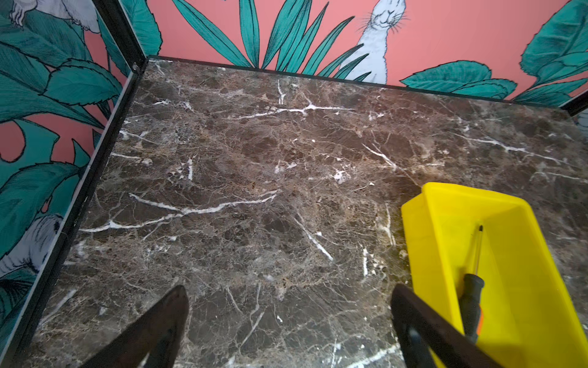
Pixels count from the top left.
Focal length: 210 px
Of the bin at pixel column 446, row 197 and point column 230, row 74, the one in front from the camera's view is the bin at pixel column 446, row 197.
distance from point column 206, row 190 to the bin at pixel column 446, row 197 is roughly 0.385 meters
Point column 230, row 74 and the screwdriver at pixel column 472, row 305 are 0.570 meters apart.
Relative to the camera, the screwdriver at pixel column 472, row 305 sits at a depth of 0.287 meters.
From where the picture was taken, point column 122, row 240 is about 0.291 meters away.
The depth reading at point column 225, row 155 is 0.372 meters.
